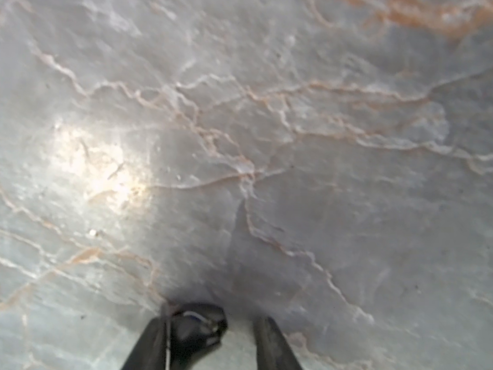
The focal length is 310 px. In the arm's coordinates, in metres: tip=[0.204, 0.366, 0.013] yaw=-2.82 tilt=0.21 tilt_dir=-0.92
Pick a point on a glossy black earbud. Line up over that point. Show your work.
Glossy black earbud: at (194, 332)
Spot straight below the gripper: (206, 335)
Offset right in the image: about -0.003 m
Offset up in the image: about 0.003 m
Image right, in the arm's axes = (cos(yaw), sin(yaw)) = (cos(-2.82), sin(-2.82)) = (-0.949, -0.316)
Image up, in the arm's axes = (-sin(yaw), cos(yaw)) = (0.316, -0.949)
Move = offset right * image right + offset up * image up = -0.003 * (-0.949, -0.316) + 0.003 * (0.316, -0.949) = (0.004, -0.002) m
Goal = tip + move = (0.204, 0.366) + (0.004, -0.002) = (0.208, 0.364) m
Distance to move = sqrt(0.004^2 + (-0.002)^2) = 0.004 m
Already lined up (within 0.02 m)? 0.004 < 0.02, so yes
